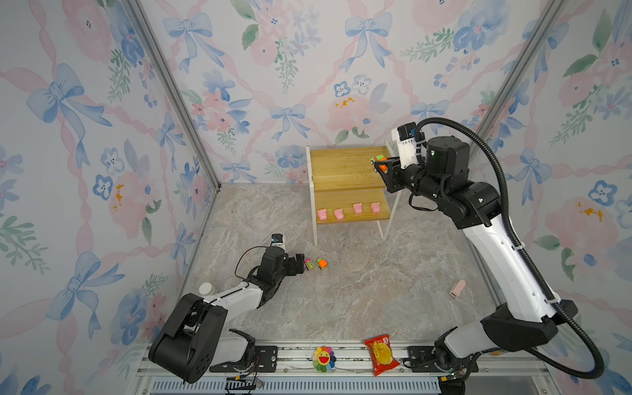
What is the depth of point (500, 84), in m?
0.876
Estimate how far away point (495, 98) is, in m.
0.910
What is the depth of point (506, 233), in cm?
41.5
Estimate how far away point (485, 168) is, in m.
1.025
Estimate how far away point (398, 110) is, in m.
0.969
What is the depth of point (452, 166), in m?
0.434
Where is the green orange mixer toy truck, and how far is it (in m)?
(322, 263), 0.933 m
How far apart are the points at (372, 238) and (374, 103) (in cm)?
53.5
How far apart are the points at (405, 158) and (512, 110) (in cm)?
65.0
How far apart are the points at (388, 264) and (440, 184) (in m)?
0.555
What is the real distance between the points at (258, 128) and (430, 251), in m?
0.871
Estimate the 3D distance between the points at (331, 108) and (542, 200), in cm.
76.7
